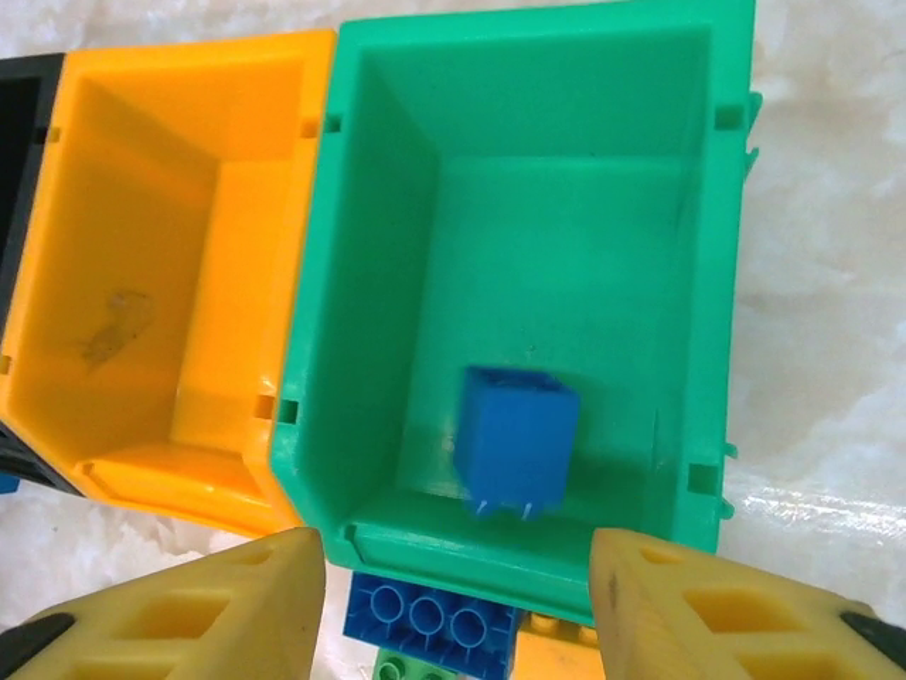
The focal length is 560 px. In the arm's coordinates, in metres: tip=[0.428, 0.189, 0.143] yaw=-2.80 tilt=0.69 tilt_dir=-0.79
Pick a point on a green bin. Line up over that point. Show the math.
Green bin: at (566, 85)
Where the gripper would land: (549, 499)
Offset right in the image ≈ 0.014 m
Offset up in the image ≈ 0.131 m
Image right, in the arm's axes = (cos(yaw), sin(yaw)) = (cos(-2.80), sin(-2.80)) = (-0.942, -0.335)
Image up, in the arm's axes = (-sin(yaw), cos(yaw)) = (0.335, -0.942)
Move = offset right × image right + offset up × image up = 0.014 × (-0.942, -0.335) + 0.131 × (0.335, -0.942) = (0.031, -0.128) m
New position = tip + move = (0.428, 0.189) + (0.031, -0.128) = (0.459, 0.061) m
Length of the move = √(0.031² + (-0.128)²) = 0.132 m
Lined up before moving (within 0.02 m)? 0.132 ≥ 0.02, so no
